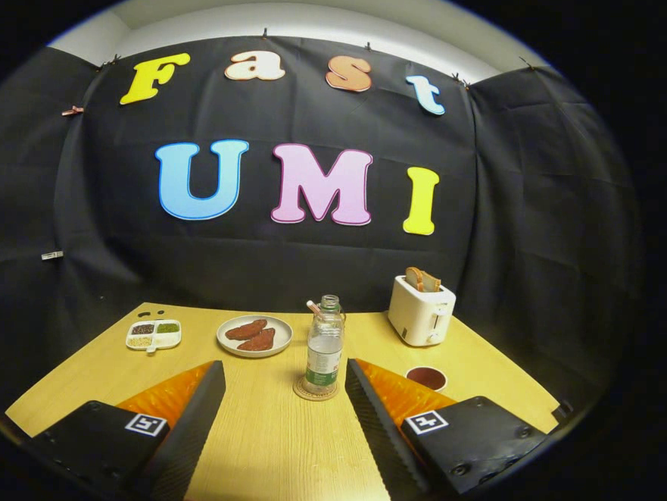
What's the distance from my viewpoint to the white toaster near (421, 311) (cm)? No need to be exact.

I'd estimate 60 cm.

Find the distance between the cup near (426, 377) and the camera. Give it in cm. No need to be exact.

Roughly 37 cm.

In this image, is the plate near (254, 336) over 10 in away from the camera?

Yep

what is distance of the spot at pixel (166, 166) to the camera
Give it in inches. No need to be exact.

The camera is 26 in from the spot at pixel (166, 166).

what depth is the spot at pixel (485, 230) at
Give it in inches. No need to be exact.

I'd estimate 43 in.

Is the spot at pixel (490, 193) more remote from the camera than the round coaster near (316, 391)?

Yep

